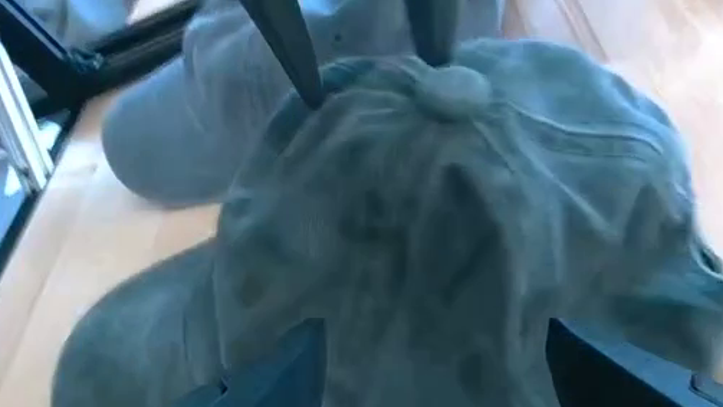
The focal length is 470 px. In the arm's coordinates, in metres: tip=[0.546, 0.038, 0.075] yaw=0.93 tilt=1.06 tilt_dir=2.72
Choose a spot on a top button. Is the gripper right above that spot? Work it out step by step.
Top button: at (452, 89)
Going straight down, the gripper lands at: (471, 376)
Offset right in the picture ≈ 0.011 m, after correcting for the viewing angle (in raw pixels, the point is left of the landing spot)
Offset up in the picture ≈ 0.073 m
Picture right, in the arm's axes = (cos(yaw), sin(yaw)) = (cos(0.93), sin(0.93)) = (0.598, 0.802)
Picture up, in the arm's axes = (-sin(yaw), cos(yaw)) = (-0.802, 0.598)
Move = offset right × picture right + offset up × picture up = 0.011 × (0.598, 0.802) + 0.073 × (-0.802, 0.598) = (-0.052, 0.052) m
Target = tip + move = (0.546, 0.038) + (-0.052, 0.052) = (0.494, 0.090) m
Length of the move = √((-0.052)² + 0.052²) = 0.074 m
Lined up (within 0.02 m)? 0.074 ≥ 0.02, so no
